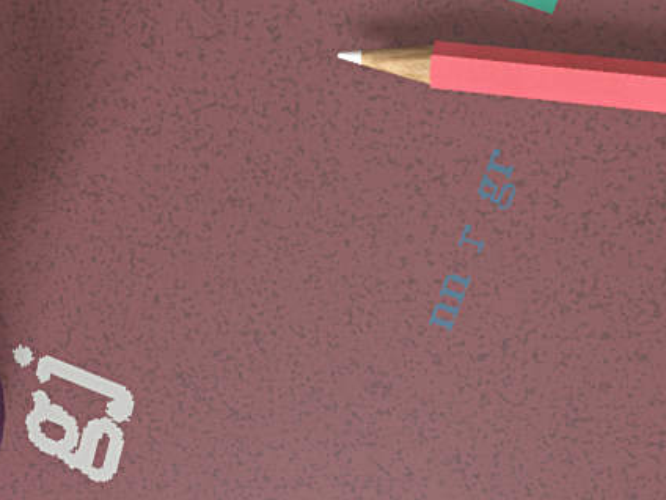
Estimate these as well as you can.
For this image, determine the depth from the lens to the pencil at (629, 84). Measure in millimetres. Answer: roughly 175mm
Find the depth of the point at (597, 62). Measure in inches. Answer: roughly 7.0in
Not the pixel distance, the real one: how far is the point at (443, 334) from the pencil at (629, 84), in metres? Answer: roughly 0.070m
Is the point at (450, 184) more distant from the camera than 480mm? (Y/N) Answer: N
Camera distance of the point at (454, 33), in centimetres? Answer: roughly 18.9cm
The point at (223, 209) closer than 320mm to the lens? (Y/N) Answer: Y
